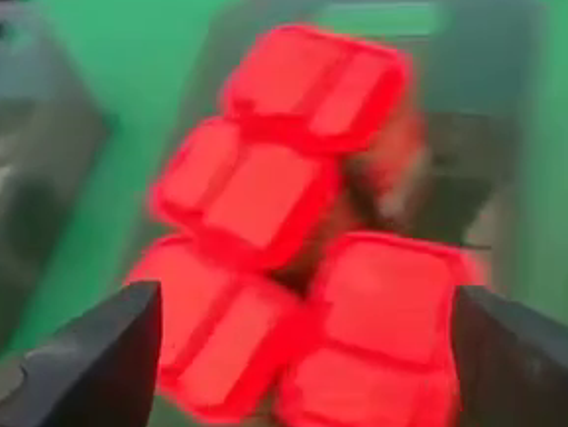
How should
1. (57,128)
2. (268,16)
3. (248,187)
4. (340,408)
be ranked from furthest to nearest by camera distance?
(57,128) > (268,16) > (248,187) > (340,408)

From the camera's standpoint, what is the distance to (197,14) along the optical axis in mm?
420

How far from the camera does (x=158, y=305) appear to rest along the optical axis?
9.9 cm

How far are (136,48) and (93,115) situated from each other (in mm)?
69

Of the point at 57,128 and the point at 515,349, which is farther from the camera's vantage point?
the point at 57,128

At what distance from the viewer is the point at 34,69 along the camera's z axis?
1.142 ft

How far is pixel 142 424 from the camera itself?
0.303 ft

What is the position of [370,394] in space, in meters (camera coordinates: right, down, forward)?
(0.025, 0.052, 0.186)

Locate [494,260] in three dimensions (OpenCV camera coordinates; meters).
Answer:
(0.089, 0.020, 0.278)

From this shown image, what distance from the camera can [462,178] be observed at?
300mm

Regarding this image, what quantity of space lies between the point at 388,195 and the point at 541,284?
0.073m

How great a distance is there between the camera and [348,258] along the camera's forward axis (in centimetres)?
20.7

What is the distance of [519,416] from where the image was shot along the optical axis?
86 mm

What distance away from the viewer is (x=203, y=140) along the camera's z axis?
24.9 cm

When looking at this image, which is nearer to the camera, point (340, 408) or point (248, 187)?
point (340, 408)

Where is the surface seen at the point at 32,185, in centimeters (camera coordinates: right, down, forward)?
(-14.0, -1.5, 34.5)

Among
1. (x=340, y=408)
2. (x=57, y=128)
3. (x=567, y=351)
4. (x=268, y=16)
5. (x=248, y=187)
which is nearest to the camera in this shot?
(x=567, y=351)

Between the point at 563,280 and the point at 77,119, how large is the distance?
271 mm

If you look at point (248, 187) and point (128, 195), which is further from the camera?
point (128, 195)

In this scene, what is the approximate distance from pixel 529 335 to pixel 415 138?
0.192 meters

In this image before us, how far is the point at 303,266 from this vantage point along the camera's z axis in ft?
0.764

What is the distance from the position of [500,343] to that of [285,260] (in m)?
0.134
